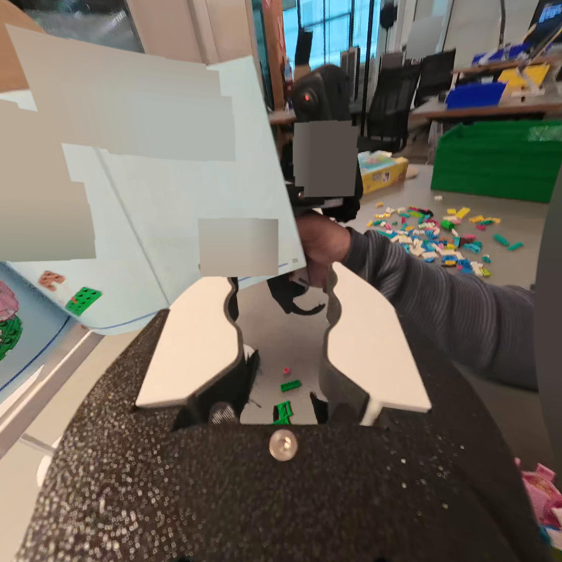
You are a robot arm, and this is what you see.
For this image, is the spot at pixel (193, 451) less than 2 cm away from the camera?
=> no
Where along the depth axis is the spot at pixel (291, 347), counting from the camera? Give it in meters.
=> It's roughly 0.334 m from the lens.
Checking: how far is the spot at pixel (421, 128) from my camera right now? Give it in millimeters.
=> Somewhere near 4191 mm.
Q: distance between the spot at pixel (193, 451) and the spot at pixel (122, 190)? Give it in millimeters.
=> I'd say 137 mm.
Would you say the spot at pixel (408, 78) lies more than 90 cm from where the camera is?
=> yes
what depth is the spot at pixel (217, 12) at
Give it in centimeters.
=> 351.1 cm, roughly.
